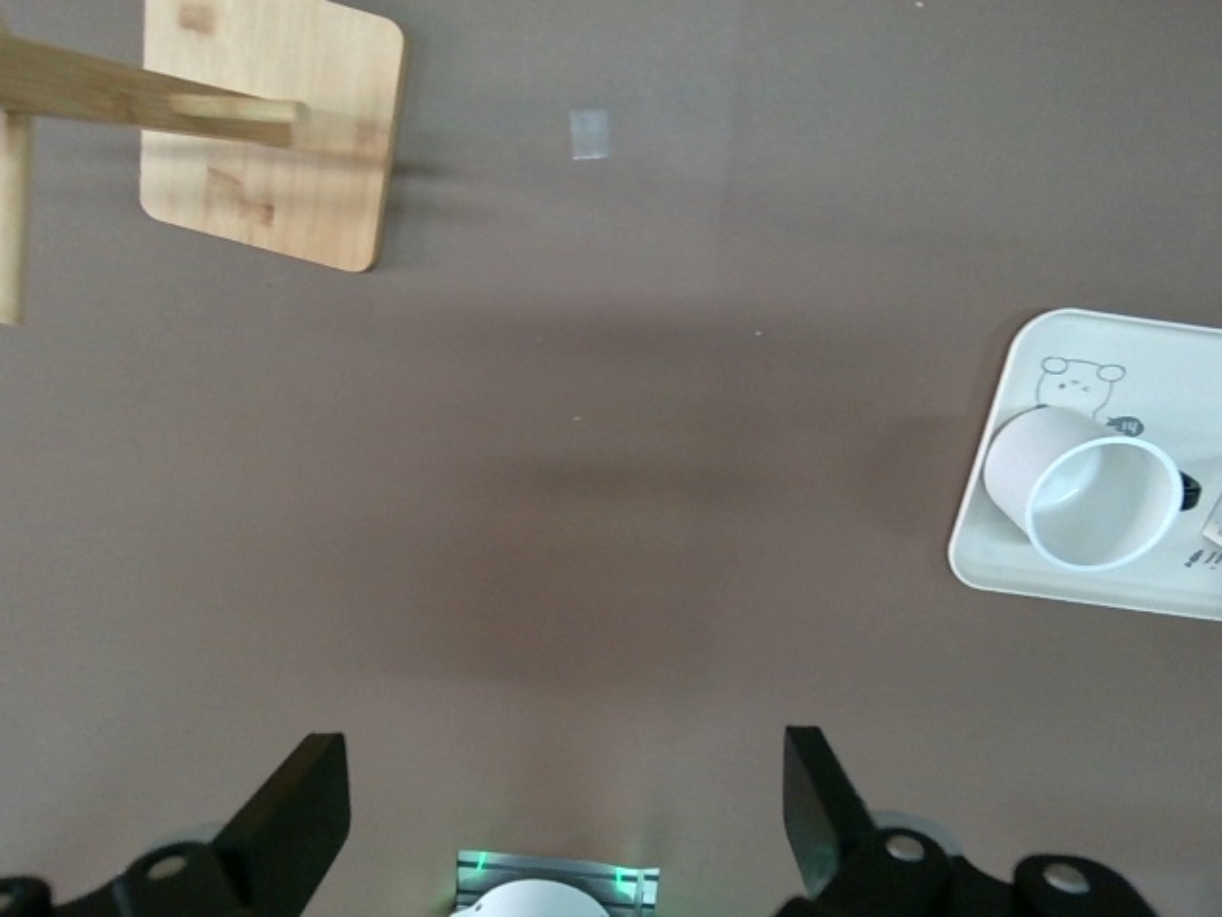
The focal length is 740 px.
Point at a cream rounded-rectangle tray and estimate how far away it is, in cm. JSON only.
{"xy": [1142, 377], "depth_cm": 52.2}
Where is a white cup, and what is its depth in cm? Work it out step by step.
Pixel: (1093, 495)
Endpoints: (1050, 560), (1105, 428)
Span in the image = √((1105 - 1050)² + (560 - 428)²) = 143 px
Real span ≈ 9.5 cm
Distance from the camera = focal length × real span / span in the image = 740 × 9.5 / 143 = 49.2 cm
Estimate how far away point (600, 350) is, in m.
0.53
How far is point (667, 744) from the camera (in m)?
0.65
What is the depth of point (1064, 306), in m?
0.51
